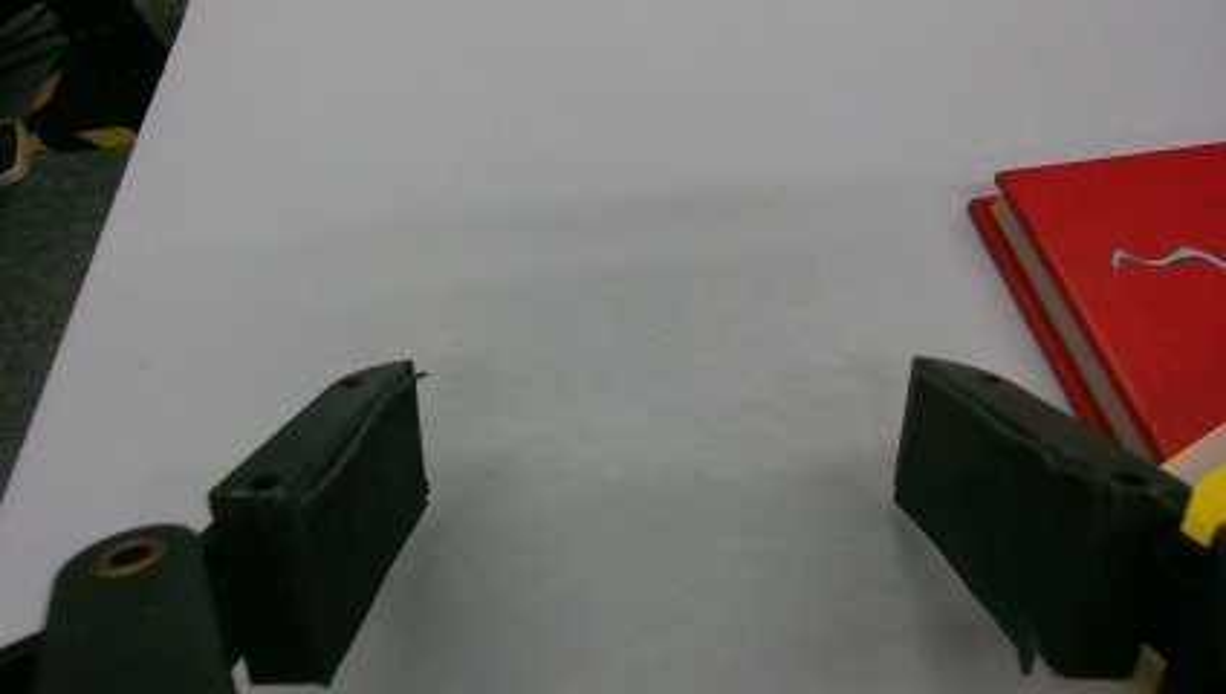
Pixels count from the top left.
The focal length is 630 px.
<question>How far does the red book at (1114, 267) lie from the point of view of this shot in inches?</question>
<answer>The red book at (1114, 267) appears at a camera distance of 4.4 in.</answer>
